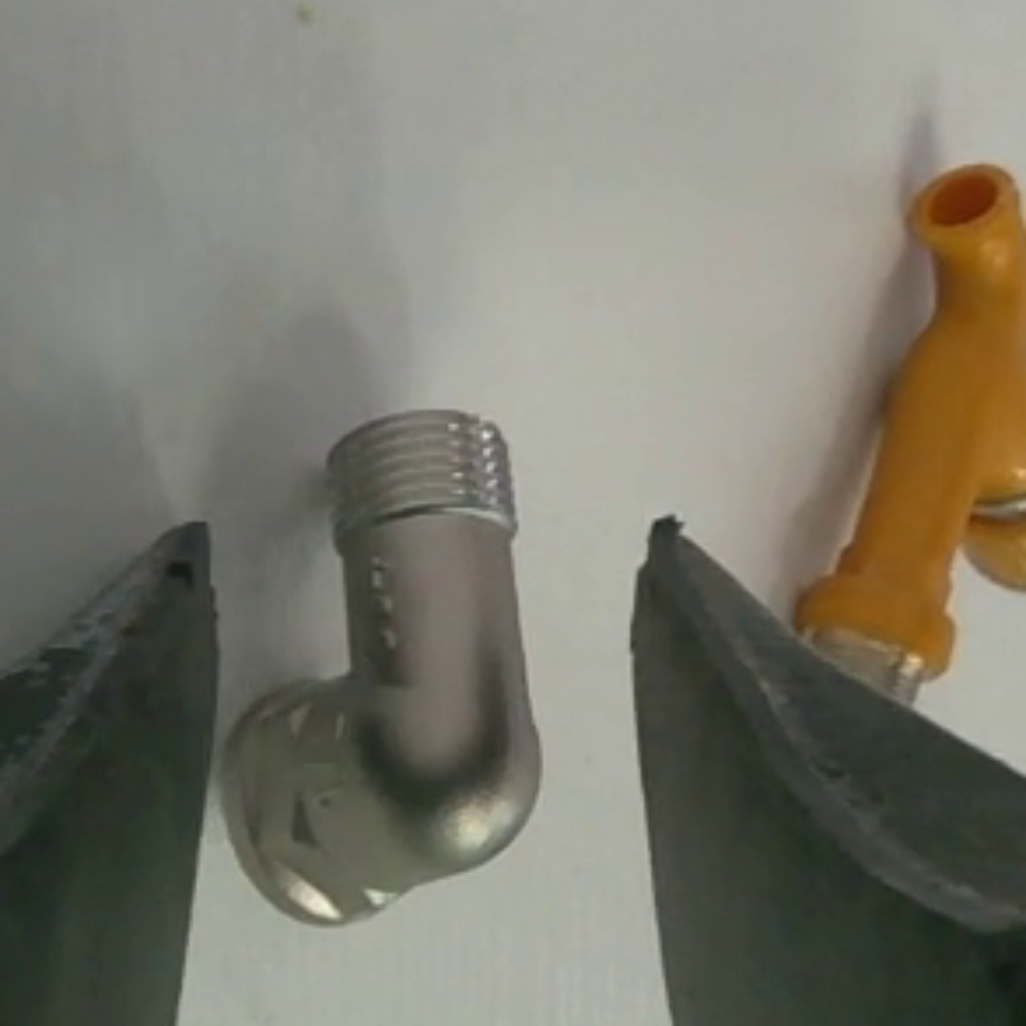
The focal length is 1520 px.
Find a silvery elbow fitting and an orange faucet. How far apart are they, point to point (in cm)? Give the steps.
Silvery elbow fitting: at (400, 723), depth ~ 14.3 cm
Orange faucet: at (957, 428), depth ~ 28.2 cm
Gap in the image plane ~ 10.3 cm
Depth gap = 28.2 - 14.3 = 13.9 cm
Straight-line distance = sqrt(gap in the image plane**2 + depth gap**2) = sqrt(10.3**2 + 13.9**2) = 17.3 cm
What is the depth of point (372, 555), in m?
0.147
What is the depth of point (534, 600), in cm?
21.3
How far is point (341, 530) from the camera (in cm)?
15.1
